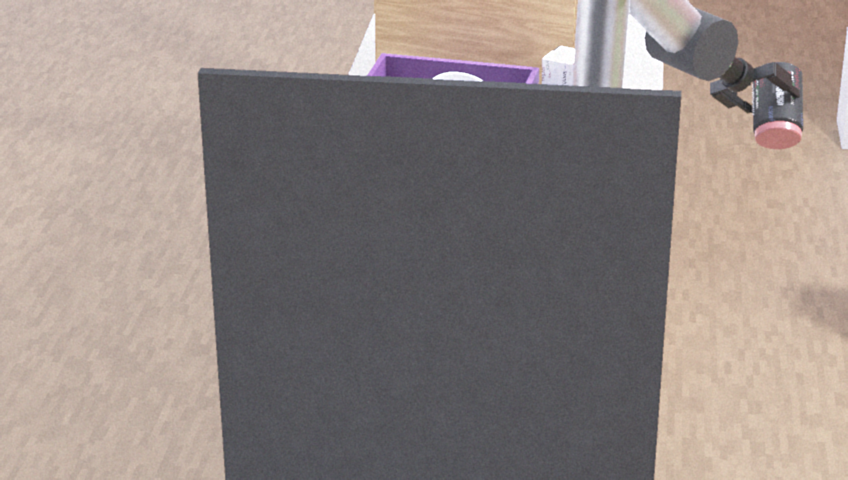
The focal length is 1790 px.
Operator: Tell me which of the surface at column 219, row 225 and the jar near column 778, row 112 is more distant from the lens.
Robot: the jar near column 778, row 112
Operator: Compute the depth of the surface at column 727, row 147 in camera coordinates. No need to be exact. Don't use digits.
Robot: five hundred thirty-six centimetres
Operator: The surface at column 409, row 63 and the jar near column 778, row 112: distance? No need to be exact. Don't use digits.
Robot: seventy centimetres
